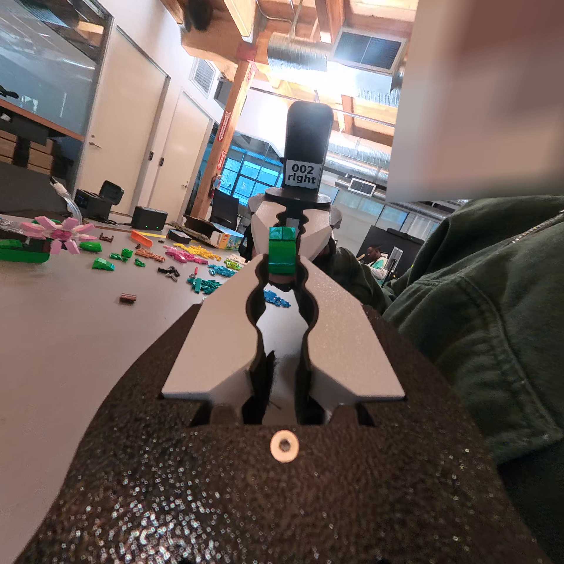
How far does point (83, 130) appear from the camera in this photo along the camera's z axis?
3.252m

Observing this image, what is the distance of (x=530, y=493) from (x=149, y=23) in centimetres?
530.9

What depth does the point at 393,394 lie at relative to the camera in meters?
0.064

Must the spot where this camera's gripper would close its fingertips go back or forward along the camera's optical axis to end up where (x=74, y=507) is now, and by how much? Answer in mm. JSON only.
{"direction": "back", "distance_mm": 108}

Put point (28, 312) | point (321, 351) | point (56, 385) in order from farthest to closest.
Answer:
point (28, 312) > point (56, 385) > point (321, 351)

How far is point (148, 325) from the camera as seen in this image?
0.252 metres

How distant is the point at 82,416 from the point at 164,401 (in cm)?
12.7

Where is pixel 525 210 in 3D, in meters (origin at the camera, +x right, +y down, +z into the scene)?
(0.198, -0.058, 0.193)

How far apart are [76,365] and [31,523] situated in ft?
0.319

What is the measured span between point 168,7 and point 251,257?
5.218 m

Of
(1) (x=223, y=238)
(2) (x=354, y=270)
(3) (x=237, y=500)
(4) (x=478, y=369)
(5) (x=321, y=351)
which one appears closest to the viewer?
(3) (x=237, y=500)

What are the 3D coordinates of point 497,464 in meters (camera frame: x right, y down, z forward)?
(0.087, 0.074, 0.095)

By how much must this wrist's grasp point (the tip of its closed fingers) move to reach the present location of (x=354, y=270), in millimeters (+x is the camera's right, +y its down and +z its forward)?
(99, -1, 169)

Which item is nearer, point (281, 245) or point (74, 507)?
point (74, 507)

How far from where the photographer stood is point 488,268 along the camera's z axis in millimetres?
161

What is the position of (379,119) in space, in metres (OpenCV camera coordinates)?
(1.719, -2.861, 4.164)

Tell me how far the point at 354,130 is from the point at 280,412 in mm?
5865

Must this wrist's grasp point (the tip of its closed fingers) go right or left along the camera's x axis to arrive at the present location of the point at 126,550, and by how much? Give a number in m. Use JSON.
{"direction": "left", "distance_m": 0.025}

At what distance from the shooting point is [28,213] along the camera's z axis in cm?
45.0

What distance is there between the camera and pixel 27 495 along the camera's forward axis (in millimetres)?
101

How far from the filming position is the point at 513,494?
9.0cm

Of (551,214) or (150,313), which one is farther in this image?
(150,313)

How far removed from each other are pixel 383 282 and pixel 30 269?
10.925 feet

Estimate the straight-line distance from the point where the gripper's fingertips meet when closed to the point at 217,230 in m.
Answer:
0.771

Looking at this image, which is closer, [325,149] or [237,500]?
[237,500]

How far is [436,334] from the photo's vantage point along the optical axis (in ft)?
0.535

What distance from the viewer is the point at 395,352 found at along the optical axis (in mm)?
75
